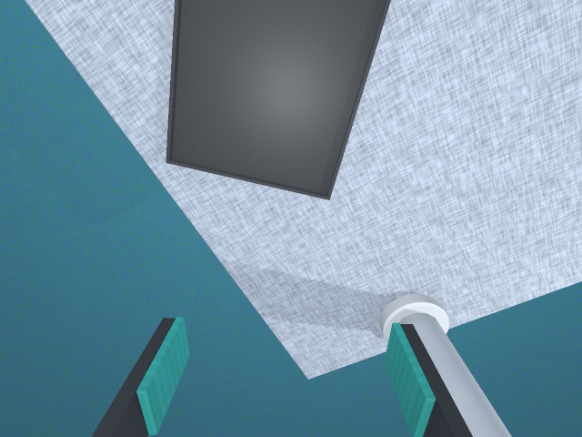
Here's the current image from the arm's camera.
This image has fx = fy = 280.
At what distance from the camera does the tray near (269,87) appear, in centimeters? It's about 27.8 cm away.
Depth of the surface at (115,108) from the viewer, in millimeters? I'd say 290 mm.
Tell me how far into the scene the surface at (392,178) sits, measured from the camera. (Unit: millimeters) Its depth is about 316 mm.
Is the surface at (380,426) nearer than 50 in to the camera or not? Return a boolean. False
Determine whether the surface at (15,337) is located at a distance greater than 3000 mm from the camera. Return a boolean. False
